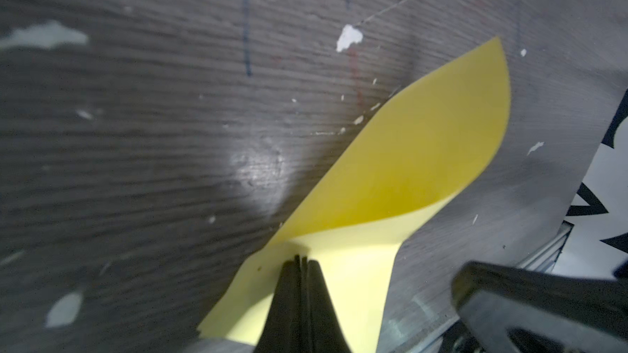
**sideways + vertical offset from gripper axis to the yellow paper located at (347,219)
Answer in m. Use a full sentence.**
Move the gripper 0.021 meters to the right and 0.023 meters up.

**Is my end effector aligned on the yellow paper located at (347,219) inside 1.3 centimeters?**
no

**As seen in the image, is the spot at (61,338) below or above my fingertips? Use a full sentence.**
The spot at (61,338) appears below the fingertips in the image.

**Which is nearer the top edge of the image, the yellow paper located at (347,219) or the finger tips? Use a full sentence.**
The yellow paper located at (347,219) is nearer the top of the image than the finger tips.

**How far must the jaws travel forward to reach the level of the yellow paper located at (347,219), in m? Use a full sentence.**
Depth-wise, along the approach, the yellow paper located at (347,219) lies in front of the fingers by 0.006 meters.

